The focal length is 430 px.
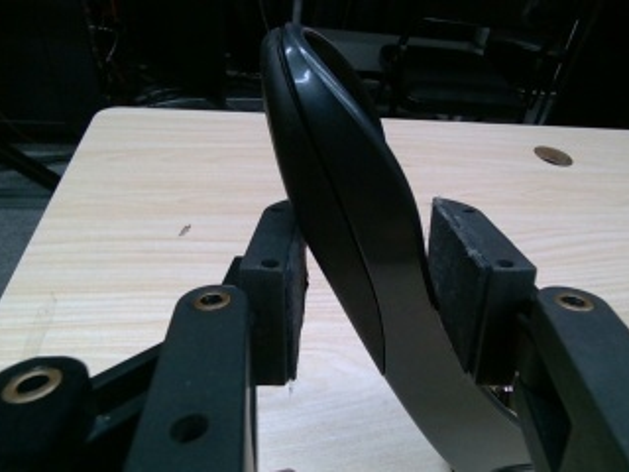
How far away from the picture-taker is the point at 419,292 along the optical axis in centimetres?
9.5

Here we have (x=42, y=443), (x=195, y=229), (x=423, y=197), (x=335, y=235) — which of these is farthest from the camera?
(x=423, y=197)

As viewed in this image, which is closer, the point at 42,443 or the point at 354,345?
the point at 42,443

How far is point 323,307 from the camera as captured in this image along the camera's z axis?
0.311 meters

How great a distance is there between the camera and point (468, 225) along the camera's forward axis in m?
0.093

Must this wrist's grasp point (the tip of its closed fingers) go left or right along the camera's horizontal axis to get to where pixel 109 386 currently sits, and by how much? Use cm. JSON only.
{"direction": "left", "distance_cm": 4.8}

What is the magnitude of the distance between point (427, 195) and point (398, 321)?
1.161 ft

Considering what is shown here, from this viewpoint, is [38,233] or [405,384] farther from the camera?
[38,233]

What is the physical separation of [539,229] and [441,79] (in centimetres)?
97.0

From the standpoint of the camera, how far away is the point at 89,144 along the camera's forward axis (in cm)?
44.0

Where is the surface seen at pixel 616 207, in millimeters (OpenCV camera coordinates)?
(337, -32, 454)

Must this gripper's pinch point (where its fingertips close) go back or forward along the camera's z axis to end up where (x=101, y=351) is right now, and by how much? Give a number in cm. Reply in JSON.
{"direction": "forward", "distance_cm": 15.9}

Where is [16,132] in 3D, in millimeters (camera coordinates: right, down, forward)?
(-934, -325, 1391)

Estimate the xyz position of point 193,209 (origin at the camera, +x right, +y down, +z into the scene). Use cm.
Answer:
(-10.5, -2.3, 38.1)

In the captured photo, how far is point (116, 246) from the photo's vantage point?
33.7cm

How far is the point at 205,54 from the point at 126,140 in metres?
1.272

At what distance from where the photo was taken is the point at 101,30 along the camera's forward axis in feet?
5.563

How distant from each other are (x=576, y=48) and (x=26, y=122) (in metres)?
1.662

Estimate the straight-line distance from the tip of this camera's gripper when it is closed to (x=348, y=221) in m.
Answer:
0.026

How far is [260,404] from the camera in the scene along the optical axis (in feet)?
0.828

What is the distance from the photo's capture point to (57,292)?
11.84 inches

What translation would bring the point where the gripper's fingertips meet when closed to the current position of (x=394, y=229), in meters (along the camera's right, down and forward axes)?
(0.000, -0.003, -0.023)

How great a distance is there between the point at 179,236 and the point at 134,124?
19.6cm

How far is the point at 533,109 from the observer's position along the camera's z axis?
1.300m

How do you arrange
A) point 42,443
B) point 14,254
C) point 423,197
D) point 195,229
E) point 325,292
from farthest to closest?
point 14,254 → point 423,197 → point 195,229 → point 325,292 → point 42,443

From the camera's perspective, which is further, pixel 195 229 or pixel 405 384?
pixel 195 229

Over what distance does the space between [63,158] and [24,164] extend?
0.170 meters
